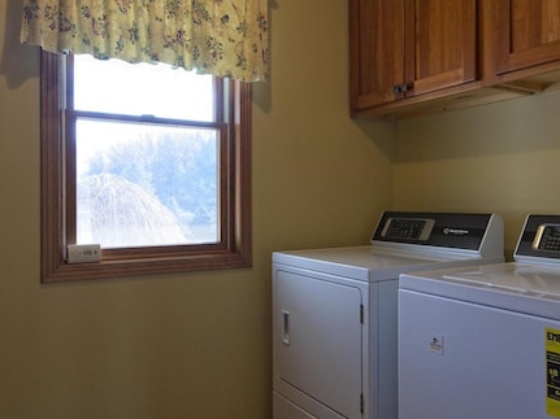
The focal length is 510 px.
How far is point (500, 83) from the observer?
1.86 m

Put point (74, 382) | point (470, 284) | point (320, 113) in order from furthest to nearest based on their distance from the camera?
point (320, 113), point (74, 382), point (470, 284)

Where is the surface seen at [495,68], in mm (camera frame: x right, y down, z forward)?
(812, -533, 1850)

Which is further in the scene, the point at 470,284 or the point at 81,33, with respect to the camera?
the point at 81,33

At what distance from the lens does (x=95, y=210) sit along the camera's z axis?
7.16ft

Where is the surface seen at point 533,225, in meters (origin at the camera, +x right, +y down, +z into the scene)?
(1.01, 0.06, 1.95)

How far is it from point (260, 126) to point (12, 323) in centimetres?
131

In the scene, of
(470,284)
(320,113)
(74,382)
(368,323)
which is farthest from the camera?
(320,113)

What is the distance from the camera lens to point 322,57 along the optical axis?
2605mm

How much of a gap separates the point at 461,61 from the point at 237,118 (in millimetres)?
1038

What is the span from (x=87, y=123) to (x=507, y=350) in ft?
5.87

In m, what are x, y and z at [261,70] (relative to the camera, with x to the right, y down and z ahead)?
(-0.08, -0.64, 2.33)

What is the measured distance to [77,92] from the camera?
2141 mm

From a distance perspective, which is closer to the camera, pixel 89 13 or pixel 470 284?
pixel 470 284

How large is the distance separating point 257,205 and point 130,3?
39.9 inches

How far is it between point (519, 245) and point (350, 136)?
1076mm

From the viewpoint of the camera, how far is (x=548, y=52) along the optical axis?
1652 millimetres

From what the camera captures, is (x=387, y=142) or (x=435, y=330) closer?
(x=435, y=330)

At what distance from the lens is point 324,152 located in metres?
2.62

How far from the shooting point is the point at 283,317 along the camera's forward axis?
2280 mm

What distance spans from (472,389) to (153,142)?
5.37 ft

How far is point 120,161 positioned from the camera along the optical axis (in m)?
2.23

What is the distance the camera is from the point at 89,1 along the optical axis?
1966 mm
